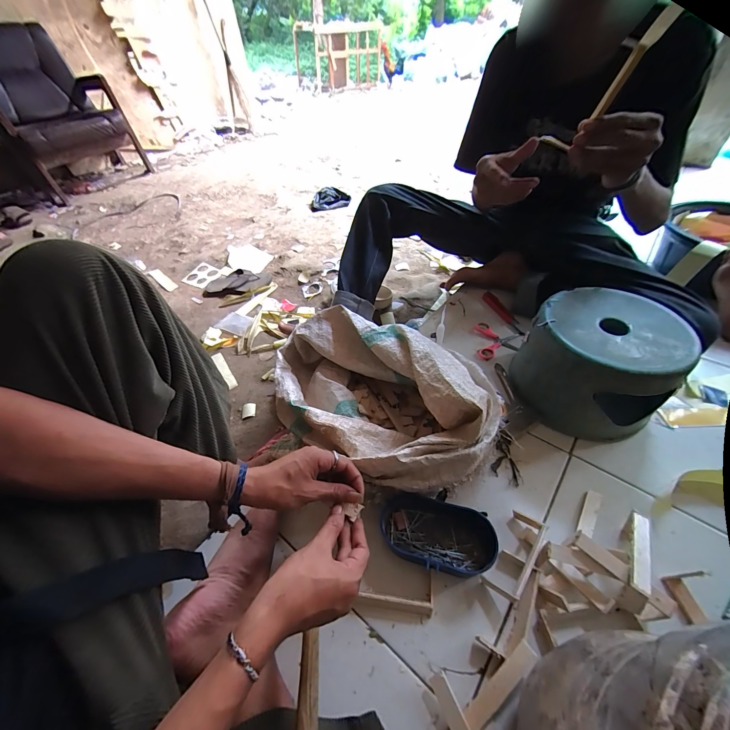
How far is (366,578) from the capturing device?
1.422 feet

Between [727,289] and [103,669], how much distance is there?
1.18m

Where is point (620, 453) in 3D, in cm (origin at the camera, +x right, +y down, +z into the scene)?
(43.2, 14.9, 53.0)

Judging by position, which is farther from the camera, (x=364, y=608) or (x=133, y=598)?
(x=364, y=608)

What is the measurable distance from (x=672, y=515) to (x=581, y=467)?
0.12m

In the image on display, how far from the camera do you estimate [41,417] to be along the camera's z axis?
0.27m

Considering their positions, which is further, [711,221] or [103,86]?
[103,86]

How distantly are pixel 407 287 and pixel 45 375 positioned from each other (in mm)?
951

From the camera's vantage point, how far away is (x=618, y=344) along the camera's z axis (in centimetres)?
49.7

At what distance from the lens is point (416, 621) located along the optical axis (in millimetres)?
406

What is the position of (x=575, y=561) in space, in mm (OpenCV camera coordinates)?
(269, 251, 401)

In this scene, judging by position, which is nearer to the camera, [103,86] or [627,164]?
[627,164]

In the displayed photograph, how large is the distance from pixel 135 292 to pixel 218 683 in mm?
375

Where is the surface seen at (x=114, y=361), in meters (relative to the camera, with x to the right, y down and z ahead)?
(-0.269, -0.003, 0.336)

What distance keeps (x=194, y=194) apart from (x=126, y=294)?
1888 millimetres

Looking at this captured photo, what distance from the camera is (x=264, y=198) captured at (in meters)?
1.75

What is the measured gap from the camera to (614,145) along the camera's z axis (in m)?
0.43

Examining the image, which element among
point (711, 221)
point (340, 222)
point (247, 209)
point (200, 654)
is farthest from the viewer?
point (247, 209)

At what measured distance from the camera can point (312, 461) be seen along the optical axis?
0.39 meters

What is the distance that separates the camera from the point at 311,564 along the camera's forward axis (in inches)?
12.47

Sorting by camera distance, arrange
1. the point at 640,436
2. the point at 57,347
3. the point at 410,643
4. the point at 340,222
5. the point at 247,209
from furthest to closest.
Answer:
1. the point at 247,209
2. the point at 340,222
3. the point at 640,436
4. the point at 410,643
5. the point at 57,347

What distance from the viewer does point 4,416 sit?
0.26 meters

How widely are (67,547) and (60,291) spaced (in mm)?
238
